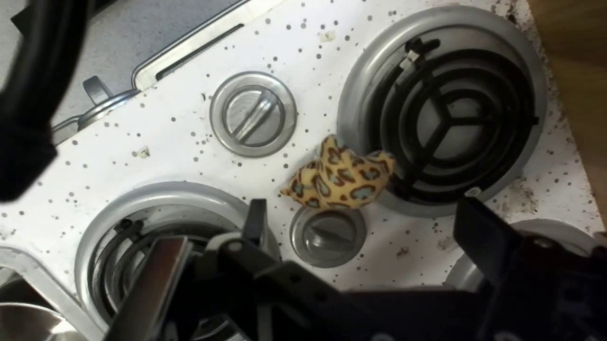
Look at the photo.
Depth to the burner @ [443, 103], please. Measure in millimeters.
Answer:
roughly 209 millimeters
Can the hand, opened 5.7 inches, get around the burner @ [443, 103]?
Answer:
yes
